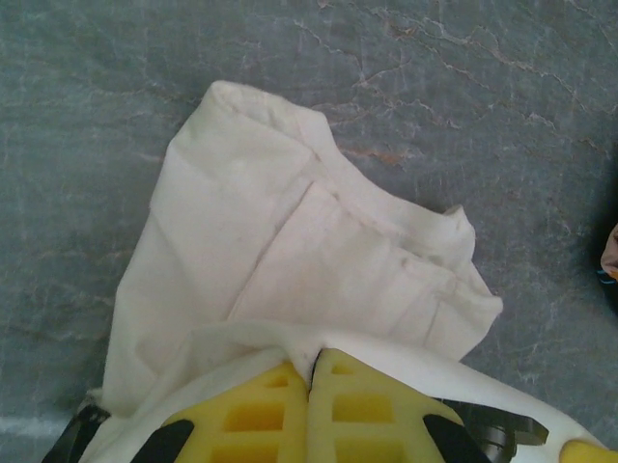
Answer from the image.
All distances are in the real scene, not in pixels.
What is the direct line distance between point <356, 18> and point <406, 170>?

106 mm

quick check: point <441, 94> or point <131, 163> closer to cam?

Point <131, 163>

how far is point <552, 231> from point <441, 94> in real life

182 mm

